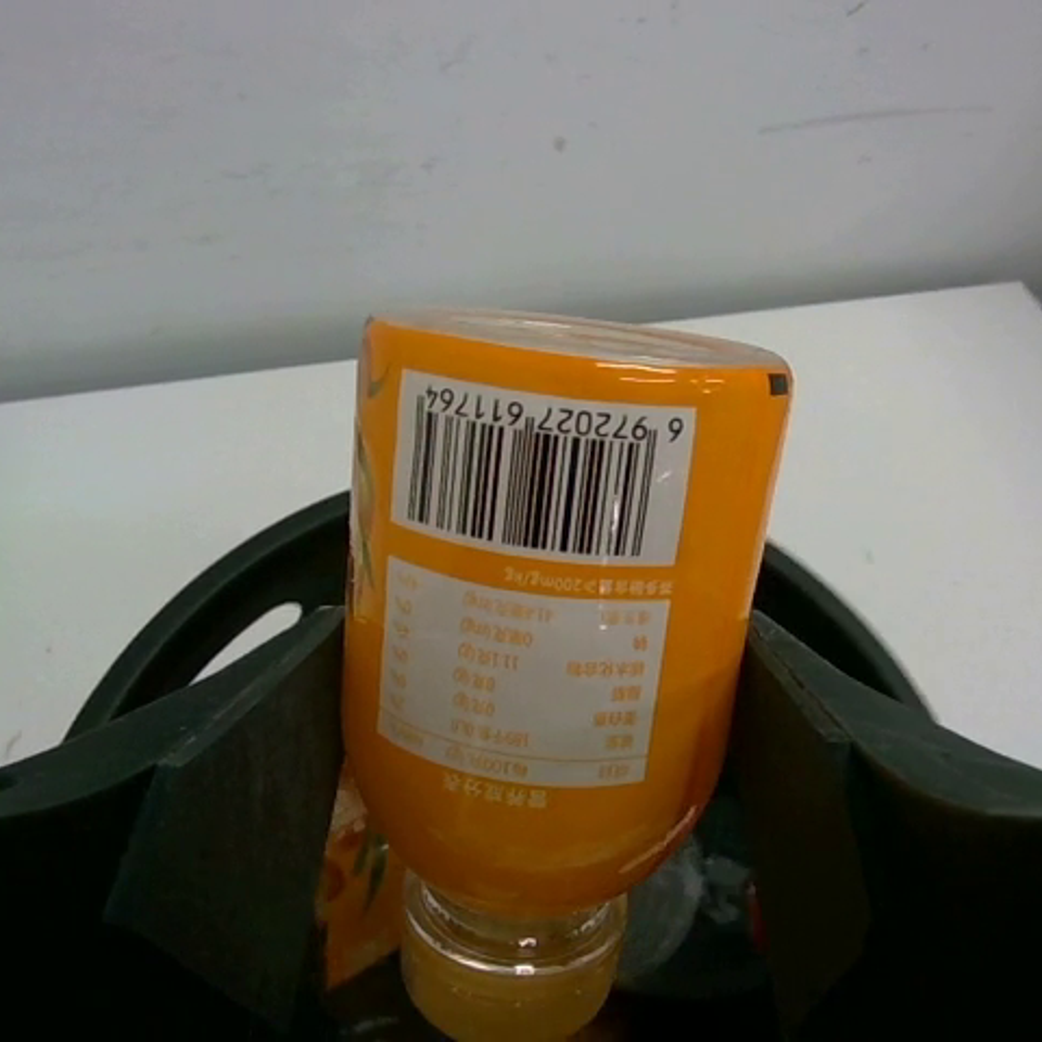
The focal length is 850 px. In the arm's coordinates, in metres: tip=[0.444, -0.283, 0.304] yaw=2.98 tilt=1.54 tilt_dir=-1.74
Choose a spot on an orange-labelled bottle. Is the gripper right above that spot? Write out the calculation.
Orange-labelled bottle: at (565, 478)
Spot straight below the gripper: (532, 628)
Gap right in the image ≈ -0.003 m
Gap up in the image ≈ -0.013 m (measured parallel to the ground, though from here the point appears above the landing spot)
Image right, in the arm's axes = (cos(yaw), sin(yaw)) = (cos(2.98), sin(2.98)) = (-0.987, 0.161)
Image up, in the arm's axes = (-sin(yaw), cos(yaw)) = (-0.161, -0.987)
Move = gap right × image right + gap up × image up = -0.003 × (-0.987, 0.161) + (-0.013) × (-0.161, -0.987) = (0.005, 0.012) m
New position = tip + move = (0.444, -0.283) + (0.005, 0.012) = (0.449, -0.271) m
Distance to move = √(0.005² + 0.012²) = 0.013 m
Lined up (within 0.02 m)? 0.013 < 0.02, so yes
